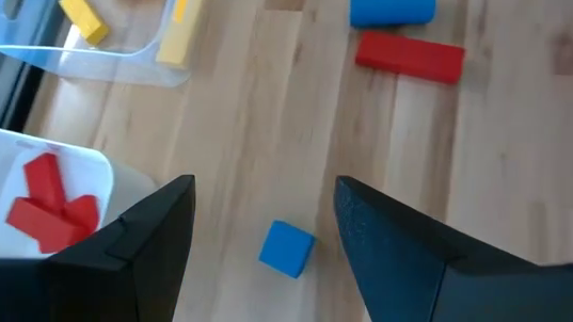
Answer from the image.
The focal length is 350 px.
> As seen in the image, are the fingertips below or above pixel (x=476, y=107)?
below
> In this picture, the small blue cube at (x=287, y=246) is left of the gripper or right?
right
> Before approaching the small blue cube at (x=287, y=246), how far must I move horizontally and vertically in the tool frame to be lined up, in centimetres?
right by 2.3 centimetres, down by 10.1 centimetres
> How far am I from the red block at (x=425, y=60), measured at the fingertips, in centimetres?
approximately 21.5 centimetres
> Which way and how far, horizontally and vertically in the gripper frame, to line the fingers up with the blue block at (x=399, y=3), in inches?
right by 4.5 inches, up by 2.3 inches
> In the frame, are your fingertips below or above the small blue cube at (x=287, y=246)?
above
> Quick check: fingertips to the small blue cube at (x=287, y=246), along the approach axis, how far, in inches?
approximately 4.0 inches
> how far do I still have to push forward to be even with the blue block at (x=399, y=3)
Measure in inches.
approximately 7.5 inches
